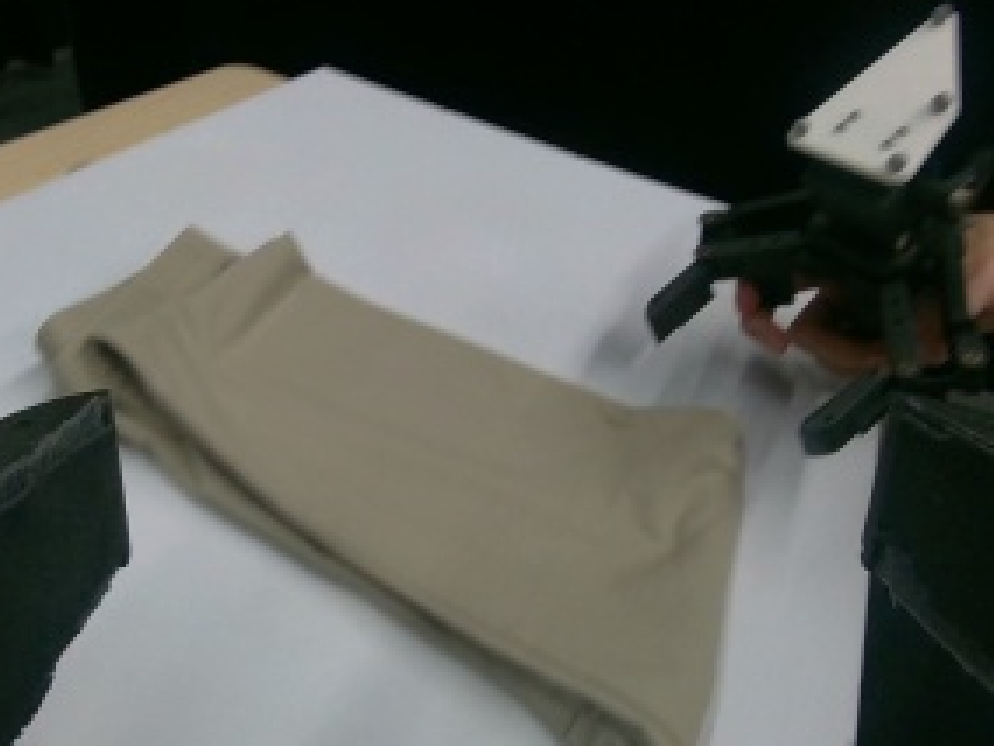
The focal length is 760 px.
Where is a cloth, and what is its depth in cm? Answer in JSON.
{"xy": [516, 506], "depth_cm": 32.5}
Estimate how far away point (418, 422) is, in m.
0.355
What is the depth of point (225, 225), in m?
0.474
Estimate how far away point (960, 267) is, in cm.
31.3
